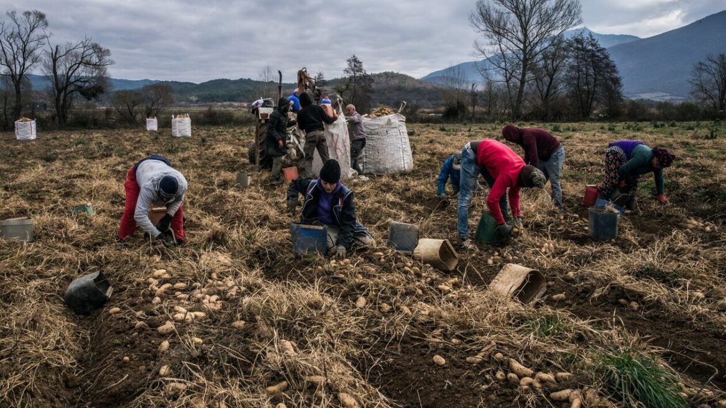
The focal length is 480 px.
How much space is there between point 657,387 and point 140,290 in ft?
10.9

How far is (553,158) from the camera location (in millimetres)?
5625

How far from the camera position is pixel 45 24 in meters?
28.4

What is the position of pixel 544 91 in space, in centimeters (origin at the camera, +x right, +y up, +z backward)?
(1327, 819, -3475)

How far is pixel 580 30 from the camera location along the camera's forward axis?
41000mm

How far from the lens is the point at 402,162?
830cm

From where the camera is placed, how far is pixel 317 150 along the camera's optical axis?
24.7 ft

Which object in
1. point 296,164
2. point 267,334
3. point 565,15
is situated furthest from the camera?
point 565,15

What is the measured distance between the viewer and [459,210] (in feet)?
15.2

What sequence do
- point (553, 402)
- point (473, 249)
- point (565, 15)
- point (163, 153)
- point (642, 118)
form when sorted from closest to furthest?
1. point (553, 402)
2. point (473, 249)
3. point (163, 153)
4. point (642, 118)
5. point (565, 15)

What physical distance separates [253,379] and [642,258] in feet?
11.0

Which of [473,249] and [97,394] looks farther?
[473,249]

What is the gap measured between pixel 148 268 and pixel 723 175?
312 inches

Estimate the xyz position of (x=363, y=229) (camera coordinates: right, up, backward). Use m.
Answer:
(0.01, -0.24, -4.45)

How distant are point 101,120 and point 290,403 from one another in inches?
1078

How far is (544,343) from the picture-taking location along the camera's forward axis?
2.76 meters

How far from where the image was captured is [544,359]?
263cm

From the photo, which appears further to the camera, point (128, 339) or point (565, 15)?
point (565, 15)

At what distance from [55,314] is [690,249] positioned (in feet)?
17.2

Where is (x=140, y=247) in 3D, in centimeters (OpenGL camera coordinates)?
(-199, -39, -427)

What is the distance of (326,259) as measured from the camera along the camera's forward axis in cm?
398

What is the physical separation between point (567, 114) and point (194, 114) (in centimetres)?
2178

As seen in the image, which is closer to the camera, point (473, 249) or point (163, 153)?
point (473, 249)
